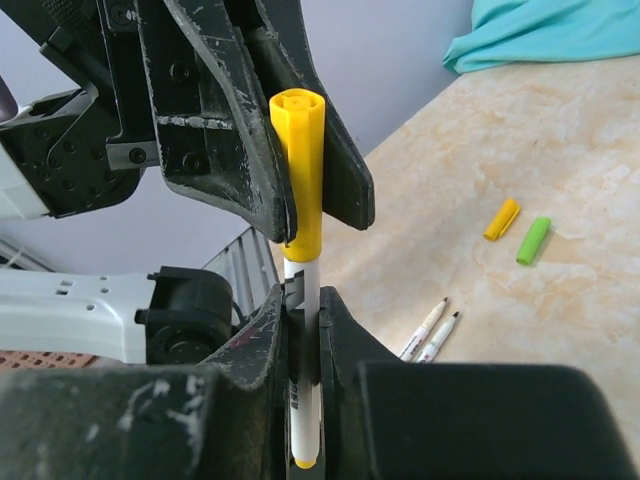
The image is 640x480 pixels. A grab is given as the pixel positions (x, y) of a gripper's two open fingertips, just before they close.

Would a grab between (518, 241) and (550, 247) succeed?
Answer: Yes

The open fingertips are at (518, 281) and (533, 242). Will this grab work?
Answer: No

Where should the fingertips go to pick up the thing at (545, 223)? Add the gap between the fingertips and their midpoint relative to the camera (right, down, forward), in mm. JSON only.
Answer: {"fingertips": [[514, 239], [556, 247]], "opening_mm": 34, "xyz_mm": [174, 0, 314]}

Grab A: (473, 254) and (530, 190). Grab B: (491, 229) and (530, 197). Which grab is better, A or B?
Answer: A

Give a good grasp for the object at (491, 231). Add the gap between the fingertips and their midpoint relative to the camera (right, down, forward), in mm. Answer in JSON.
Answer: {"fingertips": [[488, 218], [520, 227]], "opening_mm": 32, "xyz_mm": [163, -18, 346]}

